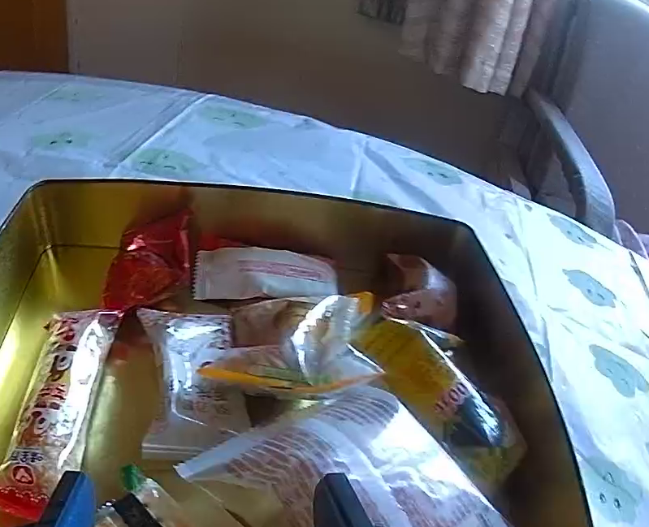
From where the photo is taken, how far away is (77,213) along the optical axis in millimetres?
280

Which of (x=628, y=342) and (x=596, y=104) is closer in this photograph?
(x=628, y=342)

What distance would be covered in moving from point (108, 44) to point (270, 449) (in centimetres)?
168.0

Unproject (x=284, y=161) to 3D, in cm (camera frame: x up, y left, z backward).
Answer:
(9.0, 3.2, -43.7)

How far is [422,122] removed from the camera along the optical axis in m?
1.40

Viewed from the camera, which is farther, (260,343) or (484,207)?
(484,207)

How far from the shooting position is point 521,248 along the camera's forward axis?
43.0cm

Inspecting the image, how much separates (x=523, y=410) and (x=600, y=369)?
0.517 feet

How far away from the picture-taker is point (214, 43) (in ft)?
4.61

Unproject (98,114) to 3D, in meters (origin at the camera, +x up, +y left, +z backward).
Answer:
(0.161, 0.221, -0.461)

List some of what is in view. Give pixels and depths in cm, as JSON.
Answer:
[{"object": "yellow packet", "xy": [430, 372], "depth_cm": 23.3}, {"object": "long red-and-white snack bar", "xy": [56, 400], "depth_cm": 17.4}, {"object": "crinkled red wrapper", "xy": [149, 264], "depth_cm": 25.8}, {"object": "white packet", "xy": [263, 273], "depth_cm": 28.6}]

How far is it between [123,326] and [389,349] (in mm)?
143

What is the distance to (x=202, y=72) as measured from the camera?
4.812 ft

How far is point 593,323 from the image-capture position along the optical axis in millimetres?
383

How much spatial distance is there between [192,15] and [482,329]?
1427 mm

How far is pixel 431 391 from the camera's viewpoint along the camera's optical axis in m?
0.23

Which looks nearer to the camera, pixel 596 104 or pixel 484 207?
pixel 484 207

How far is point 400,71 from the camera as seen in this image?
4.372ft
